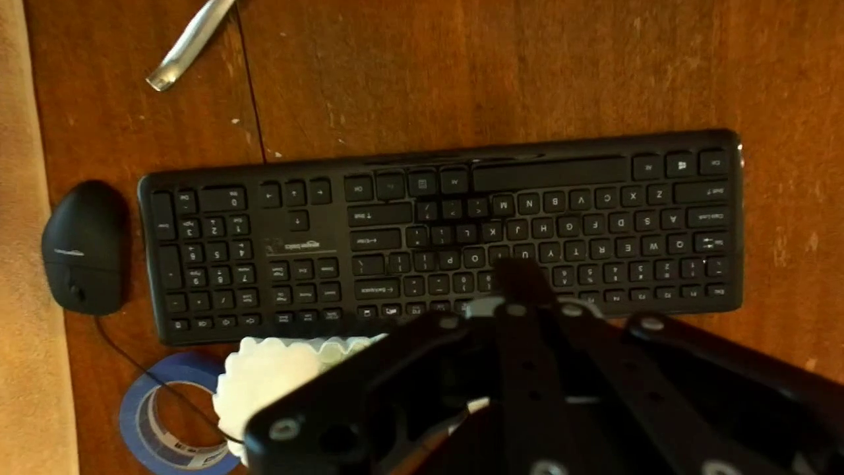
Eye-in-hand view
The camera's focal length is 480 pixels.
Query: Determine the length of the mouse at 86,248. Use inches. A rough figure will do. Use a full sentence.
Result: At full length, the mouse at 86,248 measures close to 4 inches.
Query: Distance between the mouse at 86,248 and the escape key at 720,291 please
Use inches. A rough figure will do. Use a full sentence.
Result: The 3D distance between the mouse at 86,248 and the escape key at 720,291 comes to 19 inches.
